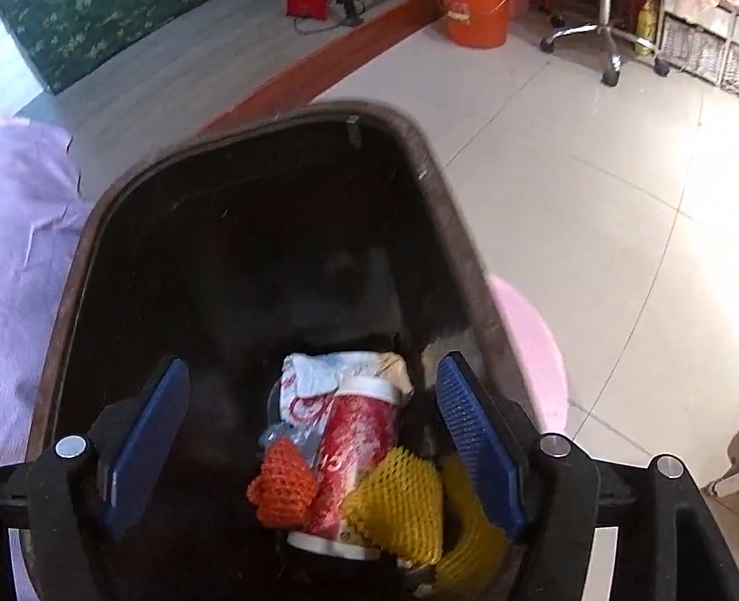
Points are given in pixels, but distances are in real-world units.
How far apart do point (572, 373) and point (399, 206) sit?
59.7cm

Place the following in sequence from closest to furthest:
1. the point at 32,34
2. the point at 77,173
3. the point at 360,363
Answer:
the point at 77,173 → the point at 360,363 → the point at 32,34

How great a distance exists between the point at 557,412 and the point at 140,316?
1.207ft

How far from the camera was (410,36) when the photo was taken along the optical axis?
142.2cm

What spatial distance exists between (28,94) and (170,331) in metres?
2.604

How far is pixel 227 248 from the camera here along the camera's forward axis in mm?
308

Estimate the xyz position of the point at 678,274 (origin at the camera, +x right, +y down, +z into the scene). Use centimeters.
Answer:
(66.0, -3.3, 74.4)

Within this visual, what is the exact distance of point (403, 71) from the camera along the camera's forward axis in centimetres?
128.2

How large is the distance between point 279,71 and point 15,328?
122.7 cm

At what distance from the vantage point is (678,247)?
2.542ft

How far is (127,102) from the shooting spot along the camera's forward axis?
1.286m

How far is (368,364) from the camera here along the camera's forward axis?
1.407 ft

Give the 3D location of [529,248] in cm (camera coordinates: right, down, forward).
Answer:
(33.1, -9.9, 84.5)

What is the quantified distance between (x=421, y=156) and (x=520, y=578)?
7.25 inches

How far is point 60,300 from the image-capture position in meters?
0.194

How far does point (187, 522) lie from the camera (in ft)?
0.807

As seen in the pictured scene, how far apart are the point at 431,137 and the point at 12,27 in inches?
79.31

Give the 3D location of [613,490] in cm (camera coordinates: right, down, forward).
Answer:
(5.1, 4.0, 7.4)

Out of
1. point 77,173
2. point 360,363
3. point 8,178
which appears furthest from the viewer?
point 360,363

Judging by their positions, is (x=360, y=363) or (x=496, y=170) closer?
(x=360, y=363)

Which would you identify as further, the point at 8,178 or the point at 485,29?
the point at 485,29

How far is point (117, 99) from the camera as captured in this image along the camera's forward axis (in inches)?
52.29
